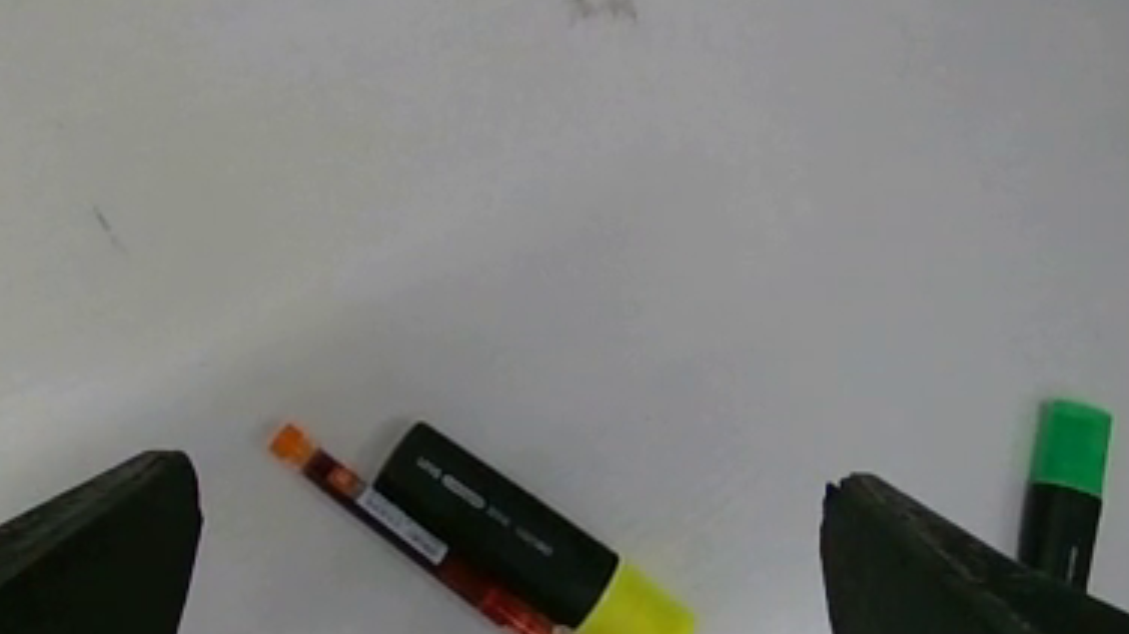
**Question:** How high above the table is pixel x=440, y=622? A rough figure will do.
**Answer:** It's 0 inches up.

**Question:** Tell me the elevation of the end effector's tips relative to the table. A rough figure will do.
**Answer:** The tips are 8 inches up.

